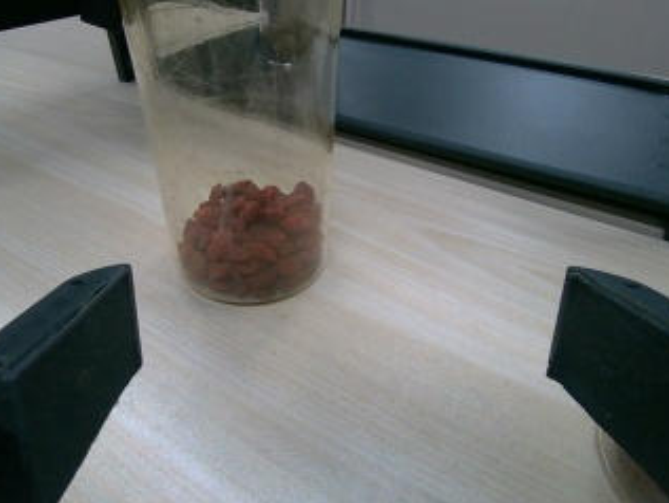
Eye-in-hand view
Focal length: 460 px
(1) I need to know which is nearer the camera, the spot at pixel (x=140, y=148) or the spot at pixel (x=391, y=265). Tell me briefly.
Solution: The spot at pixel (x=391, y=265), I think.
(2) what is distance between the spot at pixel (x=383, y=176) and the spot at pixel (x=140, y=148)
(in m) Answer in a sentence.
Solution: It's about 0.148 meters.
(3) farther from camera: the spot at pixel (x=383, y=176) than the spot at pixel (x=380, y=237)? Reply YES or NO.
Solution: YES.
